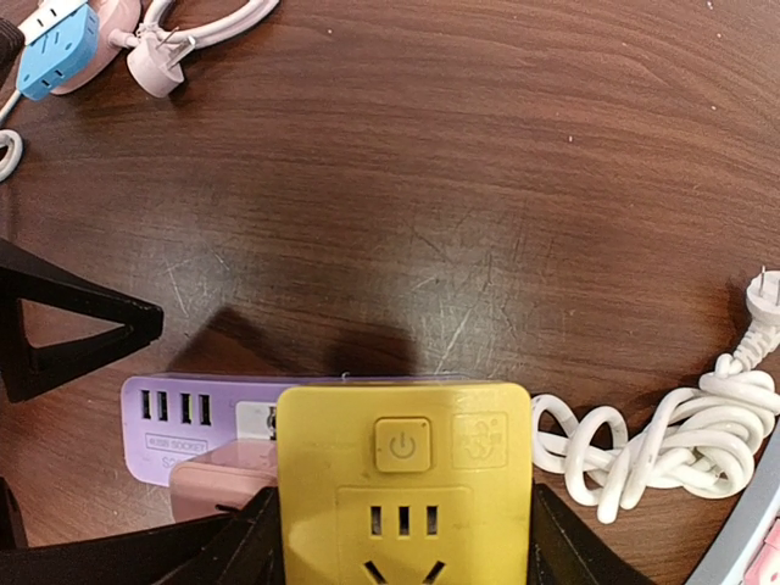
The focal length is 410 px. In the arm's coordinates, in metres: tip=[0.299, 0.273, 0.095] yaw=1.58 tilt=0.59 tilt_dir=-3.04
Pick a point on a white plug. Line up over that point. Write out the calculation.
White plug: at (152, 61)
Where the gripper would land: (402, 511)
Error right in the image ~ -0.135 m
Error up in the image ~ 0.193 m
Image right, in the arm's axes = (cos(yaw), sin(yaw)) = (cos(1.58), sin(1.58)) = (-0.009, 1.000)
Image up, in the arm's axes = (-sin(yaw), cos(yaw)) = (-1.000, -0.009)
Move = error right * image right + error up * image up = -0.135 * (-0.009, 1.000) + 0.193 * (-1.000, -0.009) = (-0.192, -0.137) m
New position = tip + move = (0.299, 0.273) + (-0.192, -0.137) = (0.107, 0.136) m
Length of the move = sqrt((-0.192)**2 + (-0.137)**2) = 0.236 m
Lined up before moving (within 0.02 m)? 0.236 >= 0.02, so no
